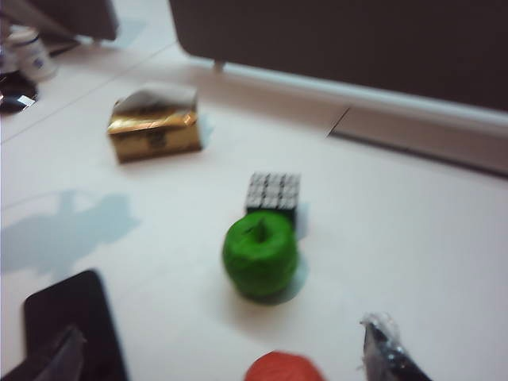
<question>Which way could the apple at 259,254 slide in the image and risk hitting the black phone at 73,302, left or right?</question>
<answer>Left</answer>
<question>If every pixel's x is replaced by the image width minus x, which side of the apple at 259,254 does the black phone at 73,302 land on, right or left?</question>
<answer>Right</answer>
